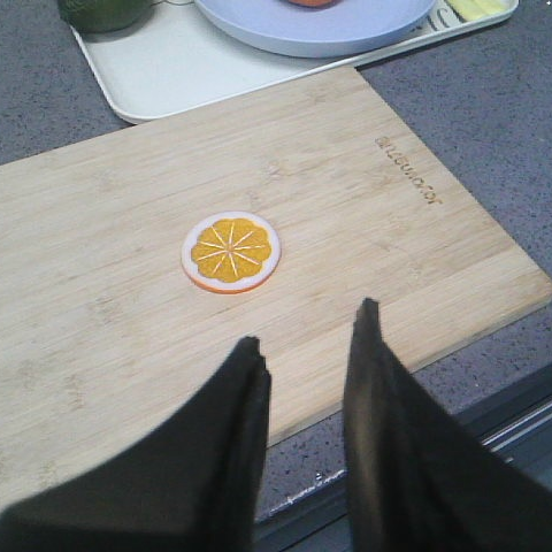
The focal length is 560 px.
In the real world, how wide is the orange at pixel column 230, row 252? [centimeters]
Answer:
Maybe 5.7 centimeters.
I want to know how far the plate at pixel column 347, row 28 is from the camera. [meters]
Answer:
I'd say 0.498 meters.
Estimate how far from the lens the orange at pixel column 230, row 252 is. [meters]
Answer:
The camera is 0.329 meters from the orange at pixel column 230, row 252.
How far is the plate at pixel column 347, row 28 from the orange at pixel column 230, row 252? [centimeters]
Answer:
approx 27.1 centimeters
